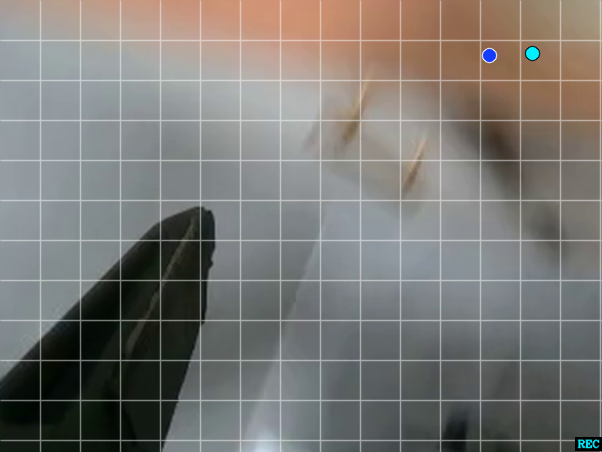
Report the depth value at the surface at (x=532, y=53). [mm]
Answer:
Looks like 230 mm.
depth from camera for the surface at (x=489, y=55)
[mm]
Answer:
Estimated at 237 mm.
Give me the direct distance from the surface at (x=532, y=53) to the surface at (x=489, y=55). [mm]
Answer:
Best guess: 16 mm.
